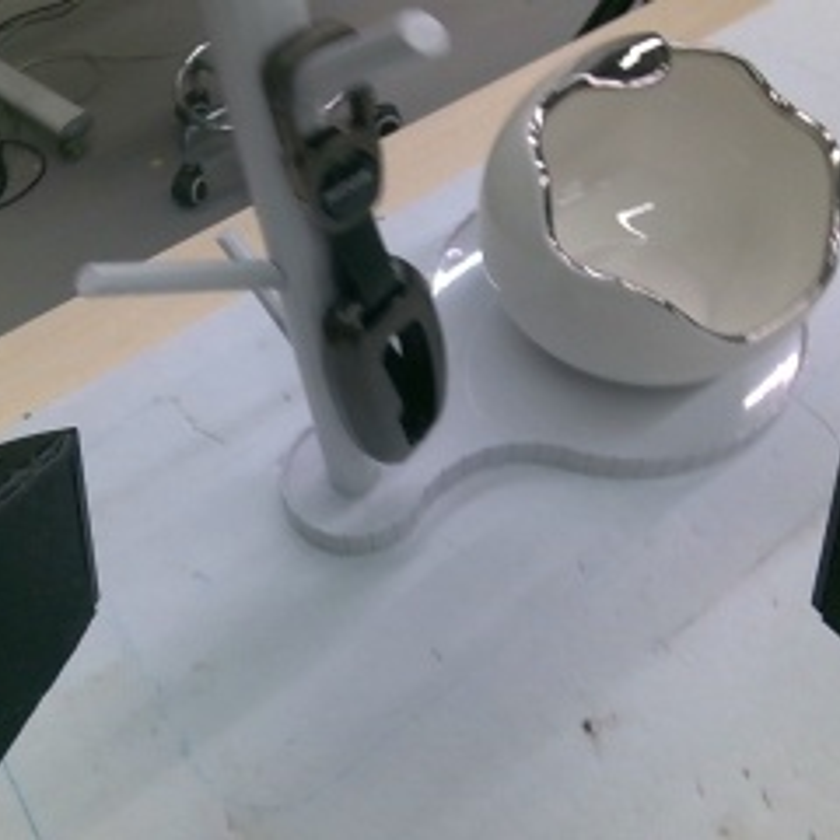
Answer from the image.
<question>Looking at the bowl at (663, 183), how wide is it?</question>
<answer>0.126 m</answer>
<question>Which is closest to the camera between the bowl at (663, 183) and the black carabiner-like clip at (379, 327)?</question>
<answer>The black carabiner-like clip</answer>
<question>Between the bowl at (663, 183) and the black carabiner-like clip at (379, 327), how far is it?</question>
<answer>0.184 m</answer>
